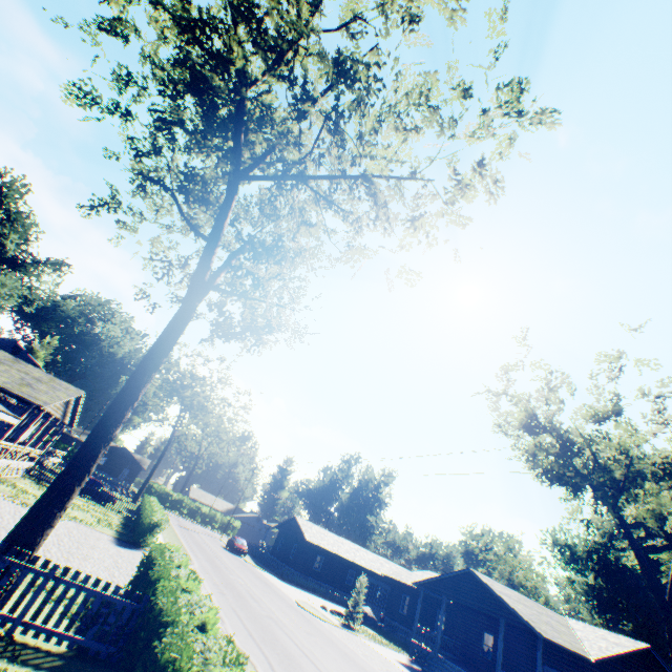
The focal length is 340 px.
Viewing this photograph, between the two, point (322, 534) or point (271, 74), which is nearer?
point (271, 74)

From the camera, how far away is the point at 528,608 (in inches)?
898

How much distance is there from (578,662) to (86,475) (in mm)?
30230

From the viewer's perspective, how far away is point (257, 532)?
77625mm

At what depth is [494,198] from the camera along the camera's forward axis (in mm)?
13305

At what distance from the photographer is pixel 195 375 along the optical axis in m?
48.3

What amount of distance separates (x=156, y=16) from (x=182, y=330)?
1437 centimetres

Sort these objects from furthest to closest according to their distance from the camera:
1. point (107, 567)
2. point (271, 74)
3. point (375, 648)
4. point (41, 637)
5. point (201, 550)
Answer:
point (201, 550), point (375, 648), point (107, 567), point (271, 74), point (41, 637)

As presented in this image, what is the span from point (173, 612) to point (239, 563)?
32.8 m

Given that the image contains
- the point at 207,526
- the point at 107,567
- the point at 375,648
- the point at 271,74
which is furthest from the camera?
the point at 207,526

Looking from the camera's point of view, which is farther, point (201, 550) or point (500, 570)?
point (500, 570)

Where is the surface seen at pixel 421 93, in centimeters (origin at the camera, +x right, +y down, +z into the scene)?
(286, -810, 1124)

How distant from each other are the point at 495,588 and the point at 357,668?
12.1 metres

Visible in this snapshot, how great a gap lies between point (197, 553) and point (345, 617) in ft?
43.3

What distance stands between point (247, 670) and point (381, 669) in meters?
11.9

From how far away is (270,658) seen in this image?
11938 millimetres

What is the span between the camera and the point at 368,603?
39375 mm

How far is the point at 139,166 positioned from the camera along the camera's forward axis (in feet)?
60.1

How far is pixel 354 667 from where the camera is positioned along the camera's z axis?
15.7m

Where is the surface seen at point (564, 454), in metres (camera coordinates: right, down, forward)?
(13.34, 6.90, 19.62)

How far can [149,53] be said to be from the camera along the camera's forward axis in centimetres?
1508

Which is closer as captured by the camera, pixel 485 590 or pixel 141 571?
pixel 141 571

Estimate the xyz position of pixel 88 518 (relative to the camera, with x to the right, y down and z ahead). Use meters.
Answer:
(-16.17, 11.91, 21.97)
